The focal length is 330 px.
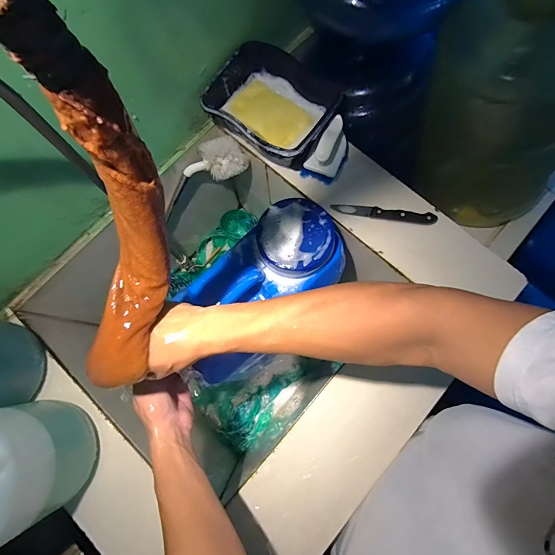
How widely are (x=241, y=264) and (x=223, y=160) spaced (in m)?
0.223

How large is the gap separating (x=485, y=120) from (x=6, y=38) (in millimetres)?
616

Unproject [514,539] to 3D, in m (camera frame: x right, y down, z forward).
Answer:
(0.151, 0.167, 0.211)

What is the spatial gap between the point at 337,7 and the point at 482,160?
14.08 inches

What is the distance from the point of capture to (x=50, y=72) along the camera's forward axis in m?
0.145

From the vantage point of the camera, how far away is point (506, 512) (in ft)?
0.741

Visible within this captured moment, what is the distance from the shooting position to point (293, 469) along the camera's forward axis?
0.492 meters

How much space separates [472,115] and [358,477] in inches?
23.72

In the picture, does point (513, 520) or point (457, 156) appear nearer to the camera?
point (513, 520)

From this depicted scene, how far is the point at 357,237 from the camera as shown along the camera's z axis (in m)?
0.579

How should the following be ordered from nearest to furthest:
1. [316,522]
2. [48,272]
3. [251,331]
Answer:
1. [251,331]
2. [316,522]
3. [48,272]

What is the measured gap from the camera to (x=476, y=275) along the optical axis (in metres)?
0.547

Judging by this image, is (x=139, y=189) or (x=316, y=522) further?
(x=316, y=522)

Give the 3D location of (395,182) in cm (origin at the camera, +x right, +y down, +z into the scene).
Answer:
(21.3, -17.1, 59.5)

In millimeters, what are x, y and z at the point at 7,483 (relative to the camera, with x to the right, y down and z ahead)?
(-279, 213, 341)

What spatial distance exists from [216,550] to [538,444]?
0.984ft

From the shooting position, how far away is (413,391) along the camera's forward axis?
0.503m

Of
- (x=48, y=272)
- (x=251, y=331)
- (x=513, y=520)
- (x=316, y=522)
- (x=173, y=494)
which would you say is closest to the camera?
(x=513, y=520)

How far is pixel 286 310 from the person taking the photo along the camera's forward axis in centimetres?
31.5

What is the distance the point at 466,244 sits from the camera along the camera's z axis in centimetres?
56.1

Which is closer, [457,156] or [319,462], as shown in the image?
[319,462]

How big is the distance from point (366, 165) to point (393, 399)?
408 millimetres

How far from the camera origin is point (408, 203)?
22.49 inches
